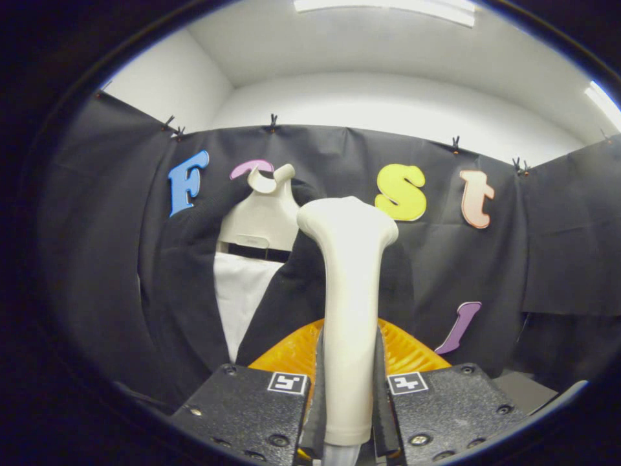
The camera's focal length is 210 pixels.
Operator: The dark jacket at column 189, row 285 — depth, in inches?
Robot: around 9.2 in
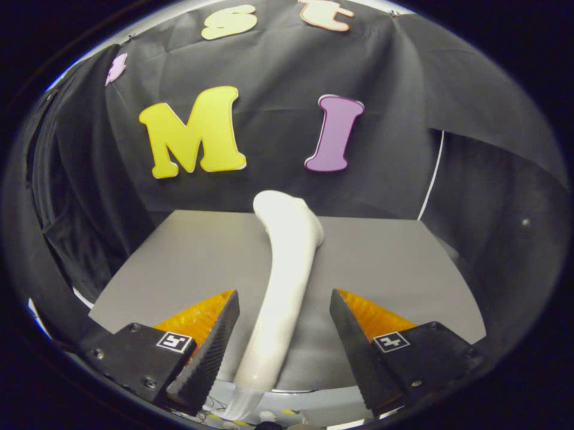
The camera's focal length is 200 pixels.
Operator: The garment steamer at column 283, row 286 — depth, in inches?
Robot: around 6.5 in
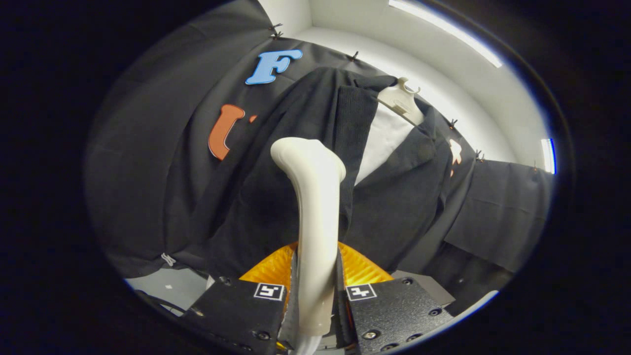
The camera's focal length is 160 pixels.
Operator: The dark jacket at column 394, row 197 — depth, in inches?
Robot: around 10.2 in
